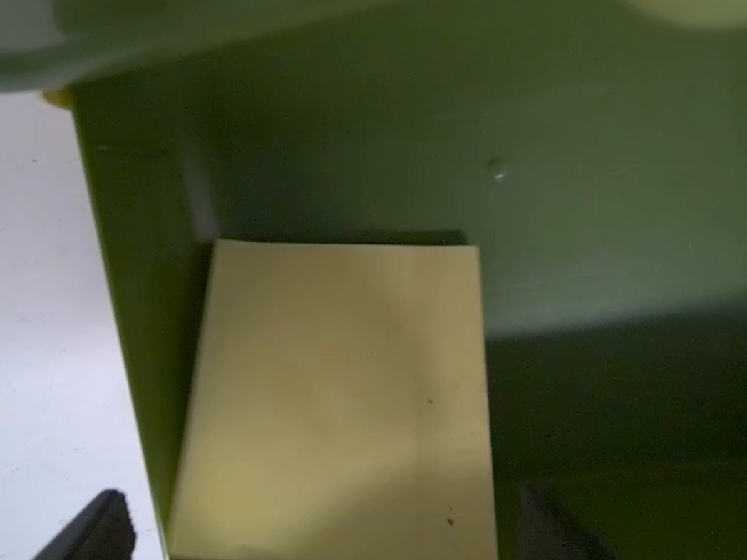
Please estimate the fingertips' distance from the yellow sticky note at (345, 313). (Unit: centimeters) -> 4.9 centimeters
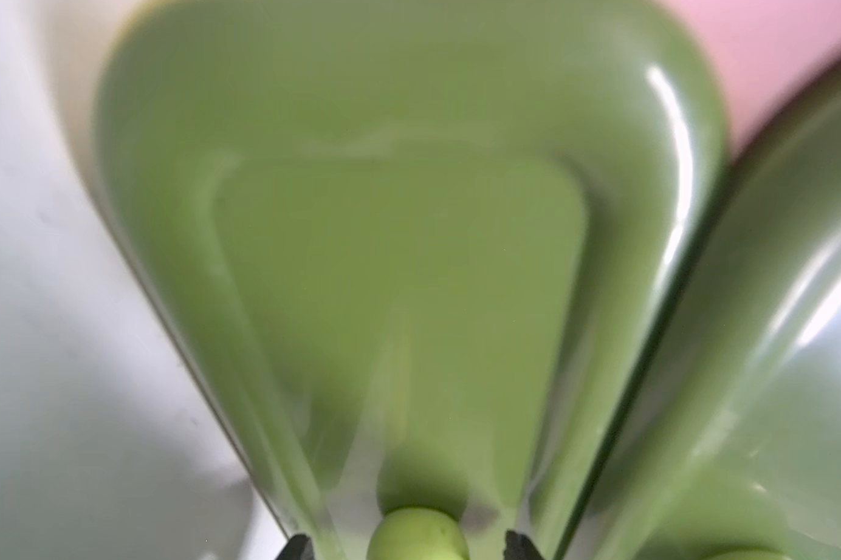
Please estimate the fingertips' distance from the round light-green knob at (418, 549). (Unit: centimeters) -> 0.7 centimeters
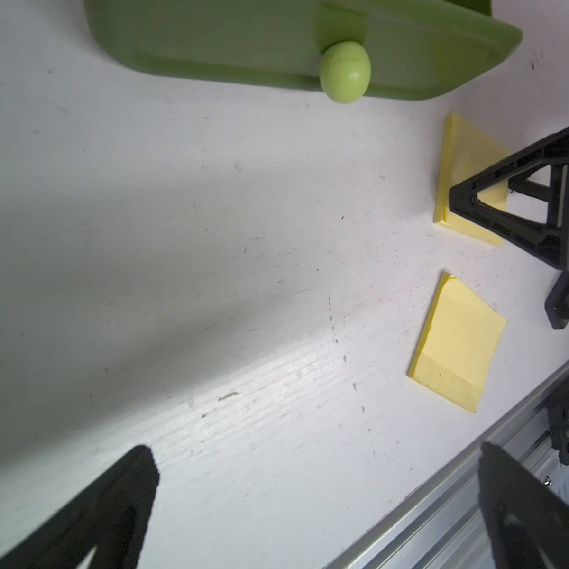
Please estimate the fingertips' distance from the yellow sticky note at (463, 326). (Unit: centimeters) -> 18.5 centimeters
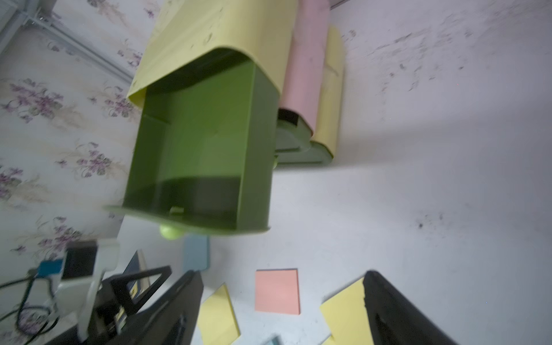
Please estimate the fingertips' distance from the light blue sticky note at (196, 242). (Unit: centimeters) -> 37.9 centimeters
